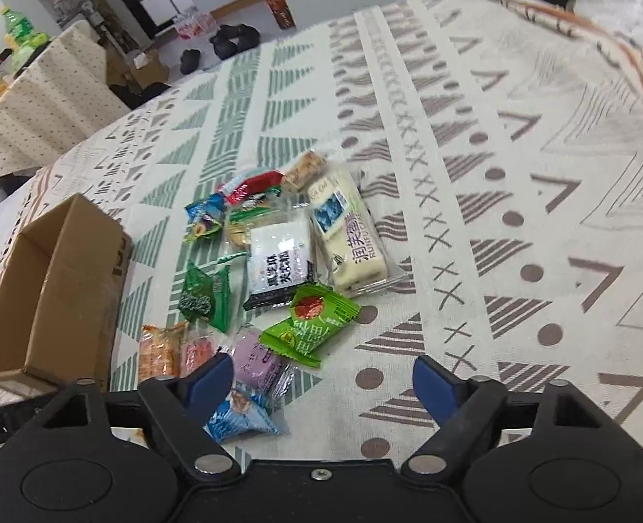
What's the range from the camera to the bright green packet at [308, 323]? A rough figure will do. Use a full sentence. Answer: The bright green packet at [308, 323] has a depth from the camera of 23 cm.
Which of the blue packet at [238, 415] or the dark green packet at [207, 294] is the shorter distance from the camera? Use a full sentence. Answer: Measured from the camera, the closer of the blue packet at [238, 415] and the dark green packet at [207, 294] is the blue packet.
Can you tell how far the purple packet at [258, 365] is from the camera? A rough figure will do. Use a full sentence. Answer: Along the camera's viewing axis, the purple packet at [258, 365] is 24 cm out.
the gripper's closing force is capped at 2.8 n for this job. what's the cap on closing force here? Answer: 2.8 n
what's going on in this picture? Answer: a black two-fingered gripper with blue pads is over a patterned cloth holding a pile of small wrapped snacks and an open cardboard box.
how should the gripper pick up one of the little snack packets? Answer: pinch it gently so the wrapper doesn't burst and the food inside isn't crushed.
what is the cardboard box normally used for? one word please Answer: storage
